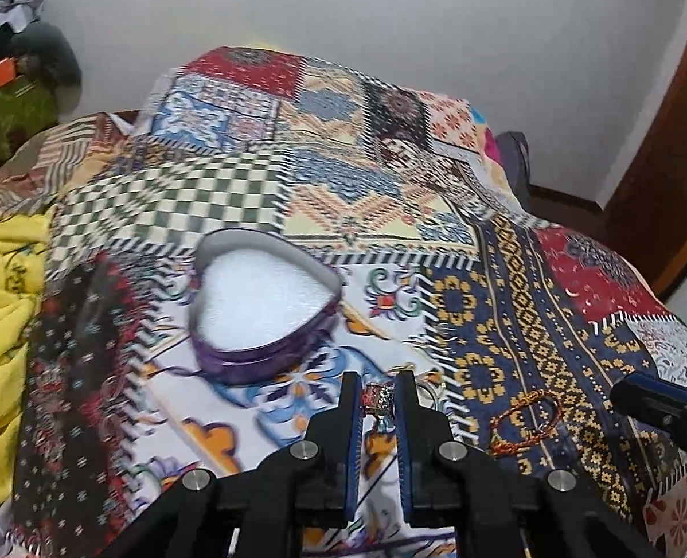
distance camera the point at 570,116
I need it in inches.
The depth is 56.0 in.
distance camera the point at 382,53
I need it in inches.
The depth is 48.6 in.
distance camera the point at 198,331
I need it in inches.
The depth is 7.3 in.
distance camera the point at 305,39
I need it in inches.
The depth is 46.1 in.
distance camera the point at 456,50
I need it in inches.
The depth is 48.0 in.
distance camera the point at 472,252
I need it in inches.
The depth is 11.6 in.
